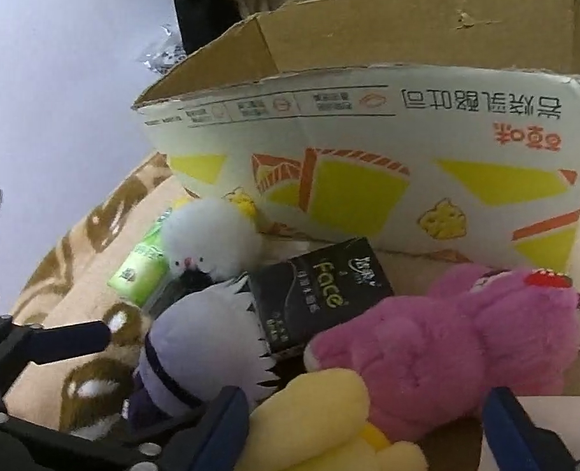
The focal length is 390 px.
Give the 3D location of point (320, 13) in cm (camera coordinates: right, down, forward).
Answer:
(1.5, -17.0, 26.6)

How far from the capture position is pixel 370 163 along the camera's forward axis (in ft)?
0.559

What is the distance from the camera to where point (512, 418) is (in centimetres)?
7.6

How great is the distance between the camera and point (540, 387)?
11.8cm

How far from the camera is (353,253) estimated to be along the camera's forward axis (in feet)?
0.642

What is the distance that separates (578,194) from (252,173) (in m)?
0.164

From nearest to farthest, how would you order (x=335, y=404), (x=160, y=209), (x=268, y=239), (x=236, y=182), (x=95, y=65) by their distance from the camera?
(x=335, y=404)
(x=236, y=182)
(x=268, y=239)
(x=160, y=209)
(x=95, y=65)

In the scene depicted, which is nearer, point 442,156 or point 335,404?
point 335,404

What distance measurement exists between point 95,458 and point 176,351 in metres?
0.073

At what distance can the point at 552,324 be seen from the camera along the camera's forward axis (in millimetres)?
115

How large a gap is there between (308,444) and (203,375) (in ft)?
0.262

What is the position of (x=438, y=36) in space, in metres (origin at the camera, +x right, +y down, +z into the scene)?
(0.094, -0.142, 0.234)

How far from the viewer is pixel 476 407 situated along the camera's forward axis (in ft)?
0.415

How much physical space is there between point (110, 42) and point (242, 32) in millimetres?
958

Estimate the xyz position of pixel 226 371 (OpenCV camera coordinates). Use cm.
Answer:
(-3.0, 5.9, 16.7)

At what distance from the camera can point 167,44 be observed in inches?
40.76

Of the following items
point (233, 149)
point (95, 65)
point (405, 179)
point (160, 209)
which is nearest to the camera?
point (405, 179)

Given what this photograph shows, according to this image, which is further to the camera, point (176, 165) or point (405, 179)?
point (176, 165)

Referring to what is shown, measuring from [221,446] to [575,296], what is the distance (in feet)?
0.434

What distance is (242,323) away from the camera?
18.0cm

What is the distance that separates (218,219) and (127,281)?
0.271 feet

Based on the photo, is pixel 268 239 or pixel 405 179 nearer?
pixel 405 179

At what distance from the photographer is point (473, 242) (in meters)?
0.174
